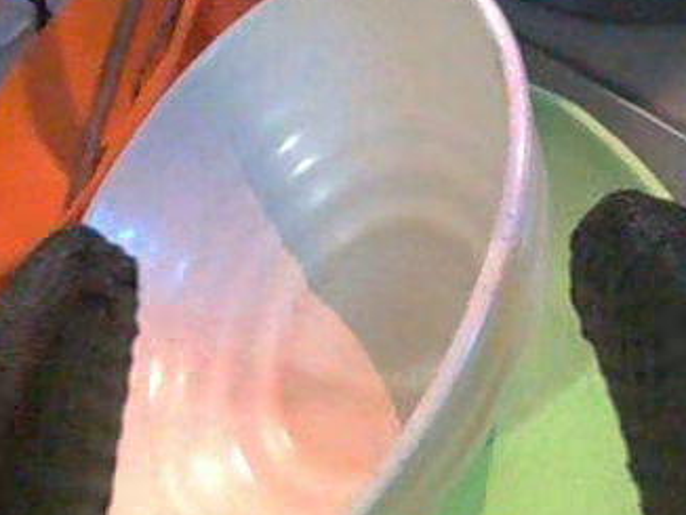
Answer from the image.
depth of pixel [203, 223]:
0.249 m
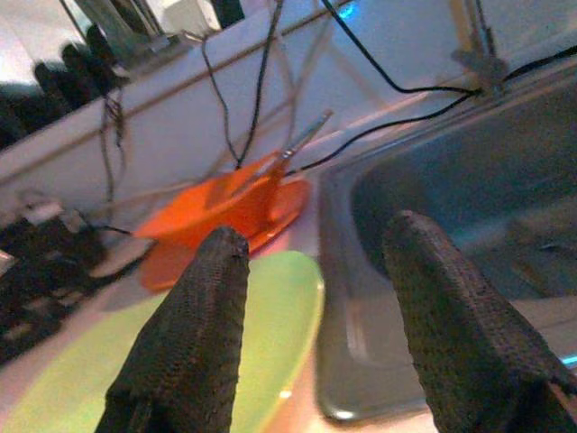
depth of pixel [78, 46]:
0.549 m
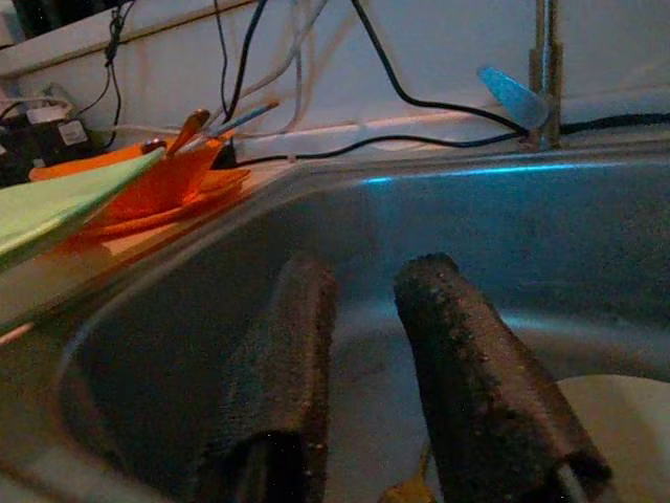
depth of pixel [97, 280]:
0.294 m
